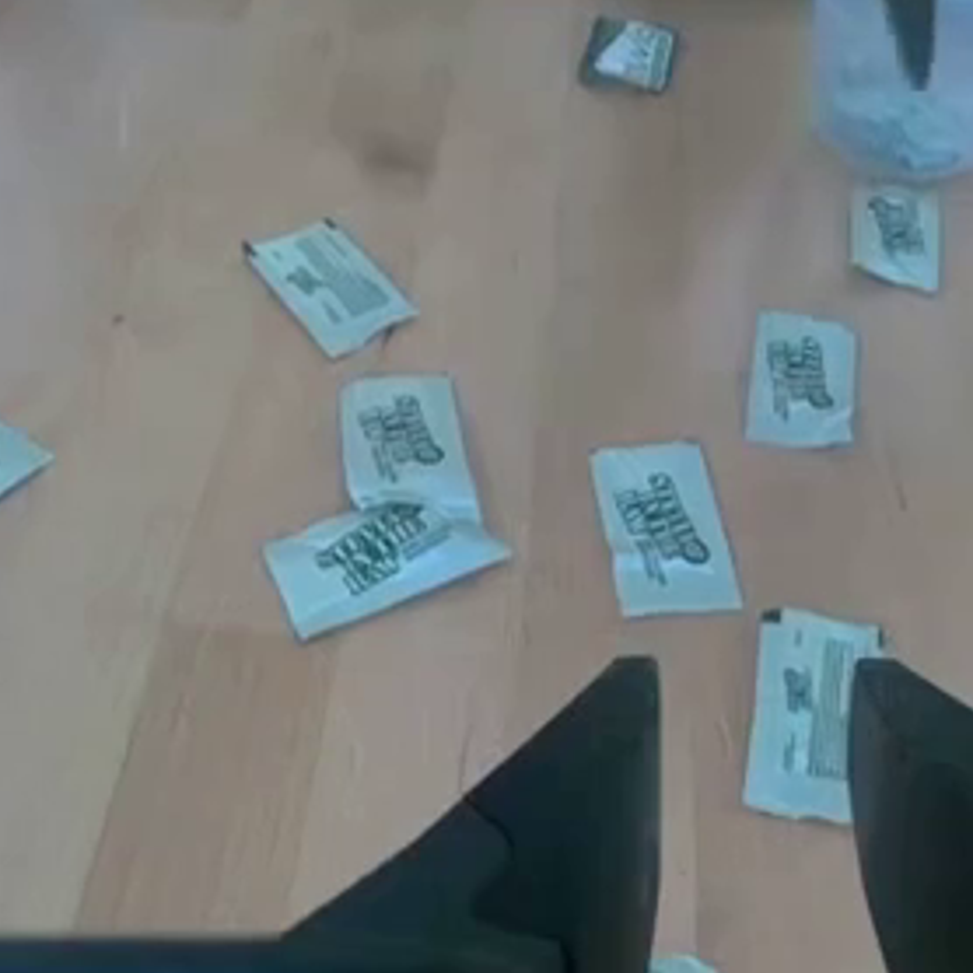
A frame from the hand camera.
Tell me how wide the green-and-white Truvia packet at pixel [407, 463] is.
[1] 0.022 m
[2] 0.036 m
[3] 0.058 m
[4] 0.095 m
2
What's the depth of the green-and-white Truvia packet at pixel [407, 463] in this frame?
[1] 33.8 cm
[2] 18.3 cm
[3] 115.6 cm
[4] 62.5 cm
1
